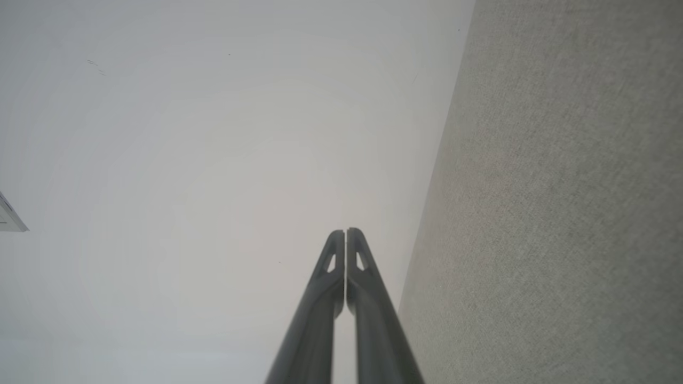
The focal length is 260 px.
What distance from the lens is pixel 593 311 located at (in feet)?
0.475

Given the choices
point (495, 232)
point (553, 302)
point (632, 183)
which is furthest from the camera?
point (495, 232)

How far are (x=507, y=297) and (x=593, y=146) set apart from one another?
14.1 cm

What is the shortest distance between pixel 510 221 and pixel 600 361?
10.7 cm

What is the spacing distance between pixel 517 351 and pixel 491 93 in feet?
0.761

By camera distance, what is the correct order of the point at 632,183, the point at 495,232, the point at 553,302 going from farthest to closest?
the point at 495,232 > the point at 553,302 > the point at 632,183

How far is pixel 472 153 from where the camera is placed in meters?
0.291

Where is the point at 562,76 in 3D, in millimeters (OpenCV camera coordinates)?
(145, -75, 164)

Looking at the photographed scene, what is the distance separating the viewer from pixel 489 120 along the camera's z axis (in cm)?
25.7

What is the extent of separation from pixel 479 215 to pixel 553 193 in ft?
0.334

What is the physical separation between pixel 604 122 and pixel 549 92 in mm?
50

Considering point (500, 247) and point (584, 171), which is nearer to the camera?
point (584, 171)

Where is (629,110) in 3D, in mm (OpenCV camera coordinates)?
(146, -40, 123)

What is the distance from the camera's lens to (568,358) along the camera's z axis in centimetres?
16.0

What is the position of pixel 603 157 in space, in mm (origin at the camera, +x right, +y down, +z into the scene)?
(145, -18, 138)

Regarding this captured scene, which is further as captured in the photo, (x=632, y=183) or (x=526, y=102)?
(x=526, y=102)

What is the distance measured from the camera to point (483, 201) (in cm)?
26.3

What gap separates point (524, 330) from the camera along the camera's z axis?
0.201m

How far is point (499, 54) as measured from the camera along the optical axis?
0.239m

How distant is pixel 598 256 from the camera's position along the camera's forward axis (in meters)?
0.142

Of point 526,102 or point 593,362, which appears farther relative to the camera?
point 526,102

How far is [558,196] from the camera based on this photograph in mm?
168

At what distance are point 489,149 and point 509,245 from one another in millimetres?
95
